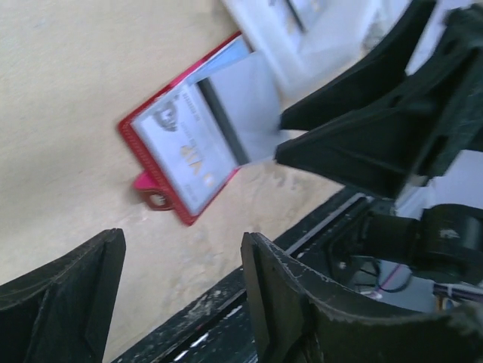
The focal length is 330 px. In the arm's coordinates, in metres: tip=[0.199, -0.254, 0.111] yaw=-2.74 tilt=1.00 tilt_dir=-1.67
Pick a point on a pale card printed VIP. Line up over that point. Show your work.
Pale card printed VIP: at (173, 126)
Going straight down, the gripper lands at: (100, 216)
Offset right in the image: about 0.055 m
Offset up in the image: about 0.068 m
Image right, in the arm's axes = (cos(yaw), sin(yaw)) = (cos(-2.74), sin(-2.74)) = (-0.920, -0.391)
Image up, in the arm's axes = (-sin(yaw), cos(yaw)) = (0.391, -0.920)
Move = offset right * image right + offset up * image up = 0.055 * (-0.920, -0.391) + 0.068 * (0.391, -0.920) = (-0.024, -0.084) m
Goal = tip + move = (0.199, -0.254) + (-0.024, -0.084) = (0.175, -0.338) m
Distance to move = sqrt((-0.024)^2 + (-0.084)^2) = 0.087 m
Lined up before the move (within 0.02 m)? 0.087 >= 0.02, so no
